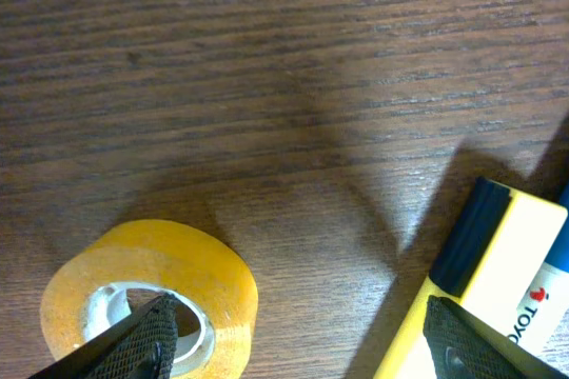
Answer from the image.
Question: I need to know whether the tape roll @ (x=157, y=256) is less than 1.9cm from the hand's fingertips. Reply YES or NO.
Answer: NO

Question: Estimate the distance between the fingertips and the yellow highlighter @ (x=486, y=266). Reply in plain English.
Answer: The yellow highlighter @ (x=486, y=266) is located 5.1cm from the end effector's fingertips.

